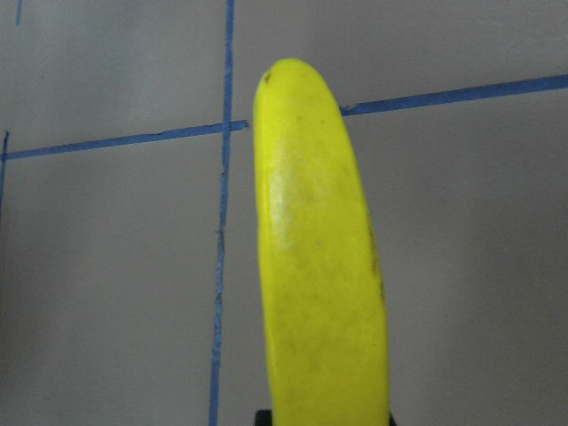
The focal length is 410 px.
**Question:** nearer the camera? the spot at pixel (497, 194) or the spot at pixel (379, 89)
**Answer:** The spot at pixel (497, 194) is the nearer one.

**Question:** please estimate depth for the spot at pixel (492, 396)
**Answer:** About 29.4 centimetres from the camera.

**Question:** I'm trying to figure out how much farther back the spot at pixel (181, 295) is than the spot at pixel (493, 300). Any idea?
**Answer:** I'd say 12.9 centimetres.

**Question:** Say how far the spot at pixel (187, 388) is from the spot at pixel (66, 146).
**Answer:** About 34.9 centimetres, straight-line.

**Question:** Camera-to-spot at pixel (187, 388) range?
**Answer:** Approximately 41.3 centimetres.

